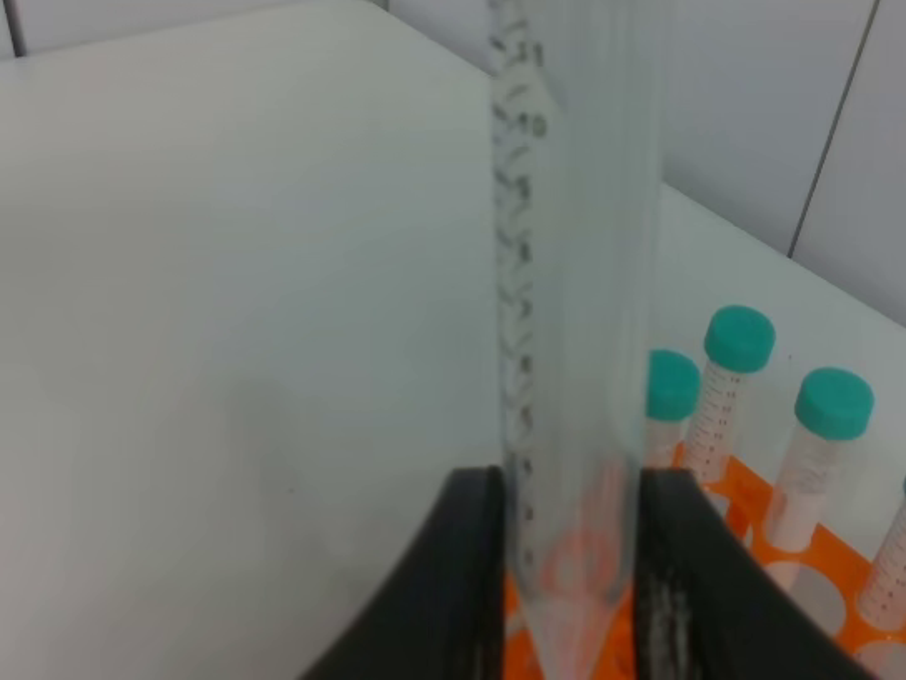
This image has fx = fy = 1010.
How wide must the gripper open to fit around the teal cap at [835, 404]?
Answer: 2.1 centimetres
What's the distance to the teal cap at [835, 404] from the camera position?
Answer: 31.1 centimetres
